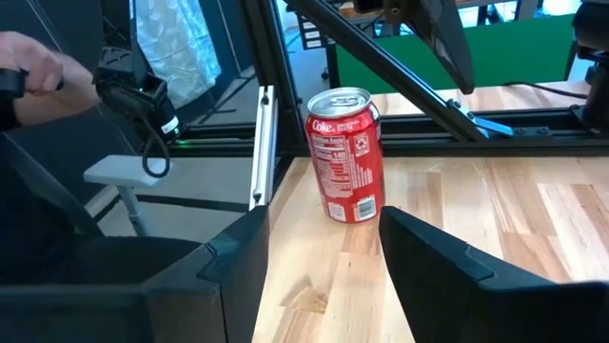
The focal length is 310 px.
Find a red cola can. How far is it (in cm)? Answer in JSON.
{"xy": [346, 156], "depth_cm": 25.7}
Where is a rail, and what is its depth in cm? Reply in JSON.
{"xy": [262, 143], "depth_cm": 37.1}
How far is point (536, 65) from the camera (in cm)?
106.4
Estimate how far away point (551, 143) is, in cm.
32.1
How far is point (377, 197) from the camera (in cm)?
29.4
